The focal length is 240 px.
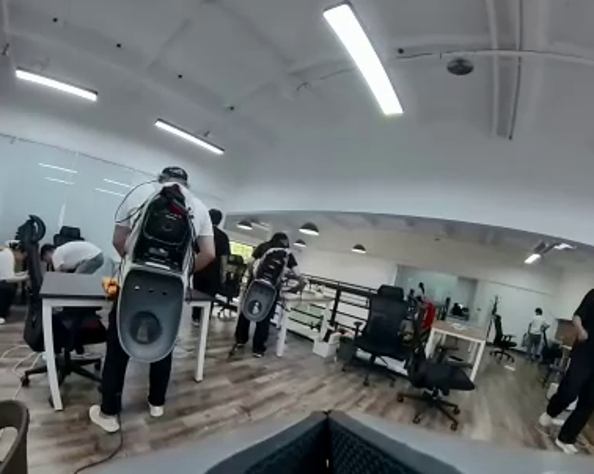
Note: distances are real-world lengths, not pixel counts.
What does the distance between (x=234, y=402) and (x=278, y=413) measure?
36.6 centimetres

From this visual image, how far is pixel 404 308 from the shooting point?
2602 mm

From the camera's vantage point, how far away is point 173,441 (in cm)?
99.5

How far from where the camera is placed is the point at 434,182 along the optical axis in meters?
3.014

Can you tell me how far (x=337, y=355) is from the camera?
296.0 centimetres

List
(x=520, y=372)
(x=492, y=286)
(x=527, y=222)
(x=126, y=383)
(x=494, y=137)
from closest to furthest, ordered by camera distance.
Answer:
(x=126, y=383), (x=527, y=222), (x=494, y=137), (x=520, y=372), (x=492, y=286)

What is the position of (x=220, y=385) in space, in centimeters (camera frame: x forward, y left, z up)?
(178.2, 70.9, -125.9)

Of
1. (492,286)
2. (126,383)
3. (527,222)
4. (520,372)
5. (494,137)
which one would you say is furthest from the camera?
(492,286)

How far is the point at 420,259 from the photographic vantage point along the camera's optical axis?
4636mm

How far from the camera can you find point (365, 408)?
5.471ft

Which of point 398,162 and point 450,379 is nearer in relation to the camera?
point 450,379

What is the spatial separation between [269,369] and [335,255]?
4.093 meters

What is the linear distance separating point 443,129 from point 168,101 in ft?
14.870

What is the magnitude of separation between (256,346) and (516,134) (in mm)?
4409

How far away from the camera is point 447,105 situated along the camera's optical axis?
2763 millimetres

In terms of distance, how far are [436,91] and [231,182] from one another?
472.5 centimetres

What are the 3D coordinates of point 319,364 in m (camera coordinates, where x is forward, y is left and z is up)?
(2.627, -0.258, -1.573)

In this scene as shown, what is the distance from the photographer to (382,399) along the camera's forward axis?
1861 millimetres

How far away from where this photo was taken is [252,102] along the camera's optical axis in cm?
411.0

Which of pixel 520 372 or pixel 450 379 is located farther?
pixel 520 372

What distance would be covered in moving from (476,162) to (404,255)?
2.614m

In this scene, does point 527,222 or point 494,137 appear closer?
point 527,222

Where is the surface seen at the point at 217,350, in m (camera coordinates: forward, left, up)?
(2.547, 0.976, -1.302)
